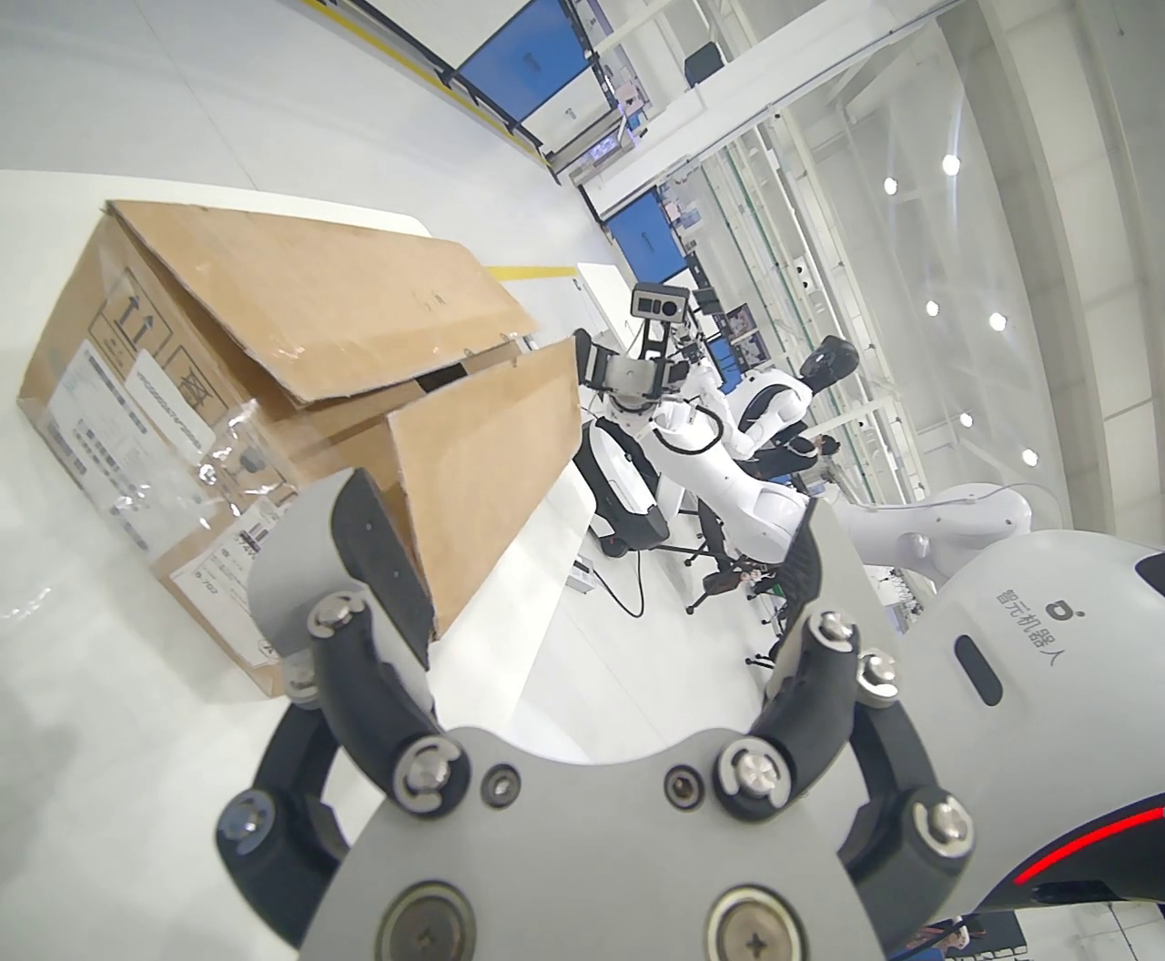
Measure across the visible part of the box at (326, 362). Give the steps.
True size ≈ 31.7 cm
Endpoints: (147, 563), (435, 240)
Apparent size = √((435 - 147)² + (563 - 240)²) = 433 px
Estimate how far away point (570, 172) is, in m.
5.77
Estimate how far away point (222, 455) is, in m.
0.20
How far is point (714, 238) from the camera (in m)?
7.07
